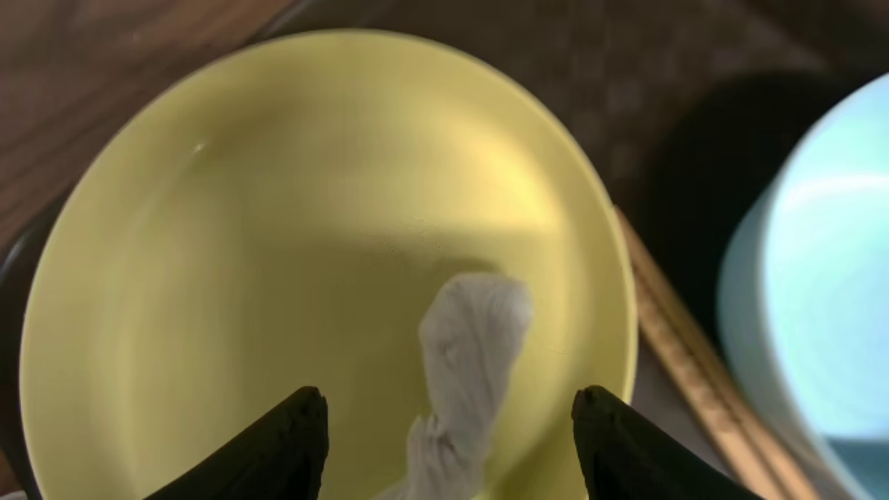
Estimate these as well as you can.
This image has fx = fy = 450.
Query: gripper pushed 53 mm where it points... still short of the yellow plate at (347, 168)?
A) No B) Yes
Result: B
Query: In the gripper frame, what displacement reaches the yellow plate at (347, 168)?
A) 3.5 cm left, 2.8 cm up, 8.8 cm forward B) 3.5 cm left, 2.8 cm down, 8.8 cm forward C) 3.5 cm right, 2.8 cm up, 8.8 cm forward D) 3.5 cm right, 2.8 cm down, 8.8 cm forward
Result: A
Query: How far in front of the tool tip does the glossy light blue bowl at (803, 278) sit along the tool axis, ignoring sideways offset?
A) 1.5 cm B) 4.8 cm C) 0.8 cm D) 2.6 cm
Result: B
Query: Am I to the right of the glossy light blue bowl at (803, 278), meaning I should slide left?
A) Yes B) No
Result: B
